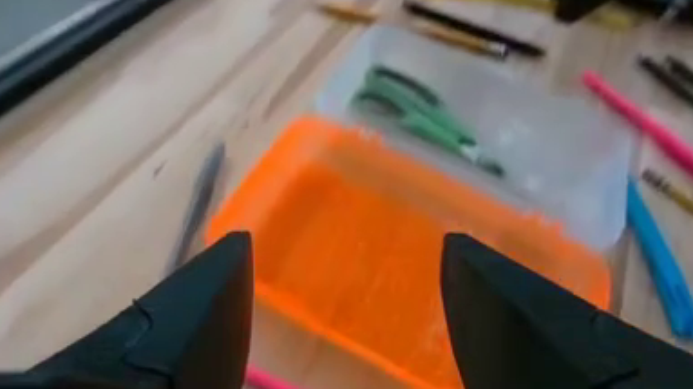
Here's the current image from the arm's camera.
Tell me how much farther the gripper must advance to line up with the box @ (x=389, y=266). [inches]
8.6 inches forward.
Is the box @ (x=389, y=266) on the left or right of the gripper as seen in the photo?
The answer is right.
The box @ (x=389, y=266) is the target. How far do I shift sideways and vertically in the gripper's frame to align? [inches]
Go 1.7 inches right and 5.0 inches down.
